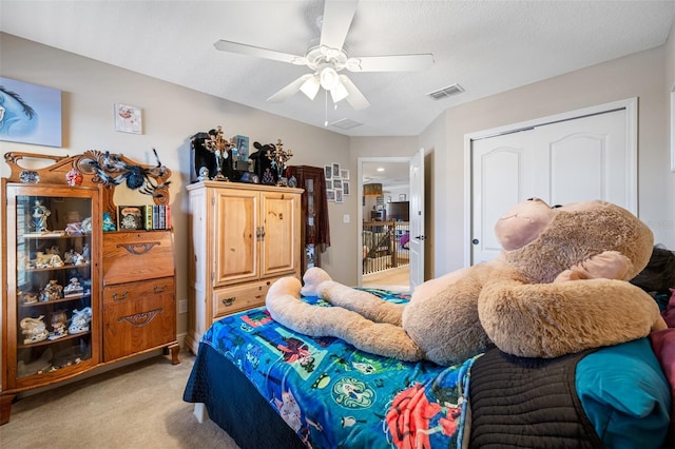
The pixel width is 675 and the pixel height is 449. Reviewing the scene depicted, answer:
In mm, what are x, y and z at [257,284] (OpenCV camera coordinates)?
(-744, 557, 2525)

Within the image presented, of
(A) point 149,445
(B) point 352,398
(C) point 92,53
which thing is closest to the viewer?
(B) point 352,398

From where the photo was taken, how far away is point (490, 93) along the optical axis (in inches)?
105

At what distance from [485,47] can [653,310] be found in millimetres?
1949

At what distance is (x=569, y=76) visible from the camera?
2312 millimetres

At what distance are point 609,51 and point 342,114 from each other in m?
2.28

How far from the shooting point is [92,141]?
2111 mm

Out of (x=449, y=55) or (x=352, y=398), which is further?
(x=449, y=55)

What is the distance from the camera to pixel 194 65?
218 cm

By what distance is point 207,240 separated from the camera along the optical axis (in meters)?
2.24

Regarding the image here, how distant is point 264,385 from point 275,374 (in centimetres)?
9

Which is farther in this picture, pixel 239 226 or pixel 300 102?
pixel 300 102

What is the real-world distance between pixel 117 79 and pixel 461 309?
297 centimetres

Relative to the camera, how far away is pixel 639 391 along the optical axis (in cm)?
50

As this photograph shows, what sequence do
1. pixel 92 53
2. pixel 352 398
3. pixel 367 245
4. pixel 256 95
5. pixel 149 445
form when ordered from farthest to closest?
1. pixel 367 245
2. pixel 256 95
3. pixel 92 53
4. pixel 149 445
5. pixel 352 398

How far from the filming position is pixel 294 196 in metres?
2.86

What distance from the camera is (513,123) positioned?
8.56 ft

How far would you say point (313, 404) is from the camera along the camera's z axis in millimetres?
889

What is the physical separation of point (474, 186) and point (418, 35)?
168 centimetres

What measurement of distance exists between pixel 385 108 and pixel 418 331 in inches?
102

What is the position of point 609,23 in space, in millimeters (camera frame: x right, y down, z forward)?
(1725, -1276, 1718)

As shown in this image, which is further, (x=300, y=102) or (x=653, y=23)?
(x=300, y=102)

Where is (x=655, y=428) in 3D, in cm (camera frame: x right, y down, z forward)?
(57, 37, 48)
